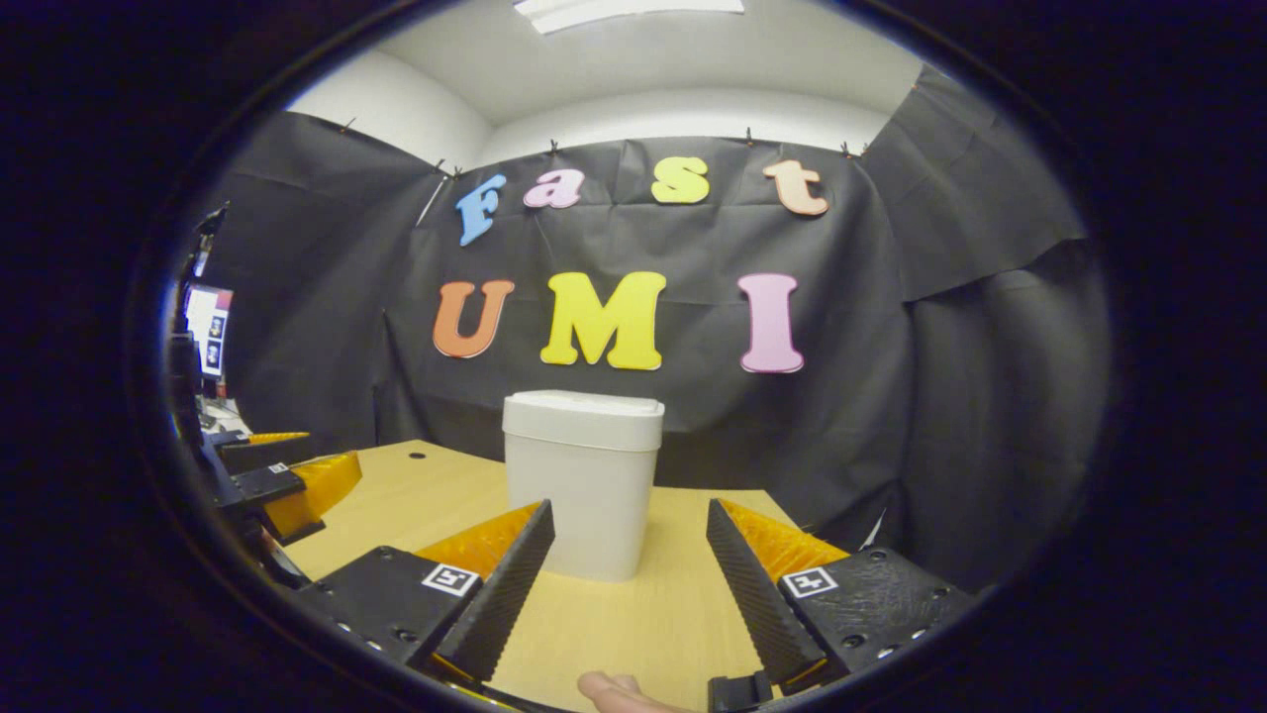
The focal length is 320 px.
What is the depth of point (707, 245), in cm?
85.1
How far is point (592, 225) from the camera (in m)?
0.908
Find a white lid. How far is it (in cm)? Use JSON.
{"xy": [565, 417], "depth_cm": 34.2}
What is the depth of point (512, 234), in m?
0.945
